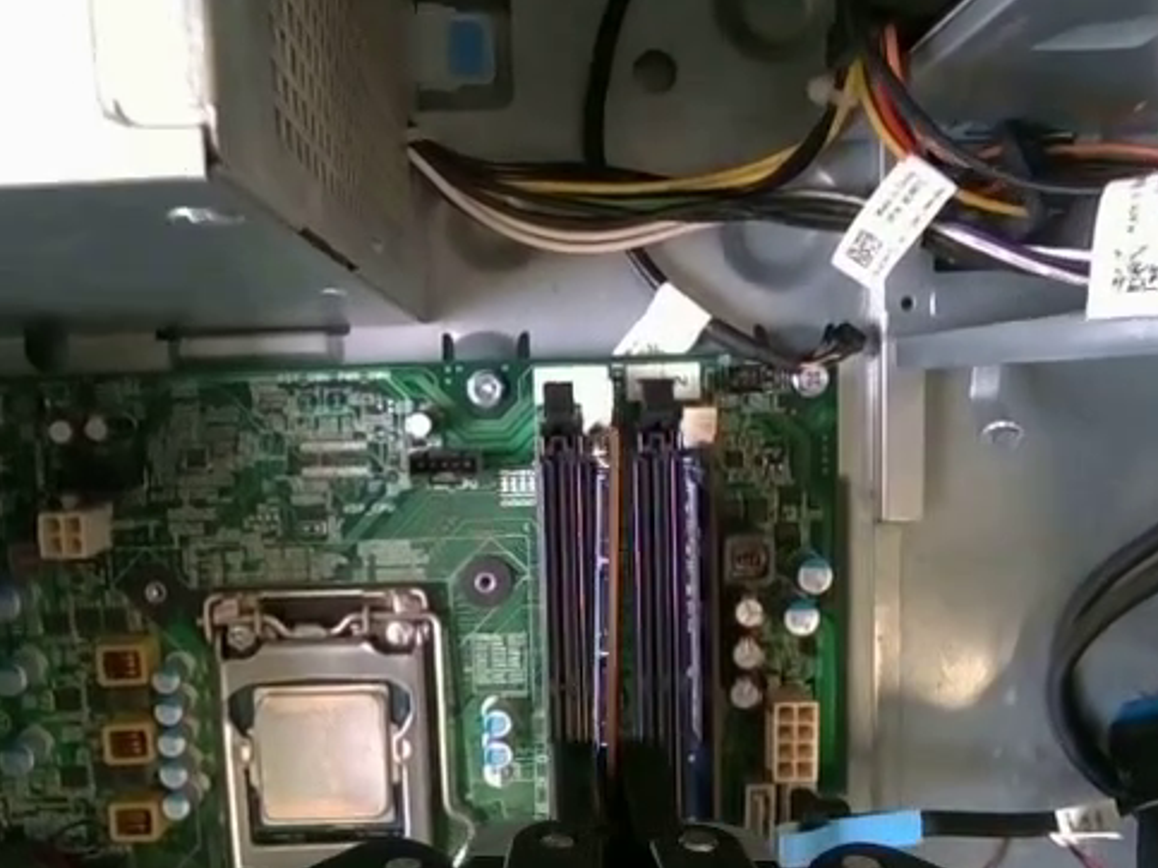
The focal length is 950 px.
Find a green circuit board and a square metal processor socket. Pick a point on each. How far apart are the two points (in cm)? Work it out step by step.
Green circuit board: at (317, 480), depth: about 21.2 cm
Square metal processor socket: at (322, 739), depth: about 21.3 cm
Offset across the image: about 5.8 cm
Depth offset = 21.3 - 21.2 = 0.1 cm
Total distance = sqrt(offset across the image^2 + depth offset^2) = sqrt(5.8^2 + 0.1^2) = 5.8 cm
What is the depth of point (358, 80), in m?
0.133
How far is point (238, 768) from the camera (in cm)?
21.4
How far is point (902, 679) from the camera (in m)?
0.235
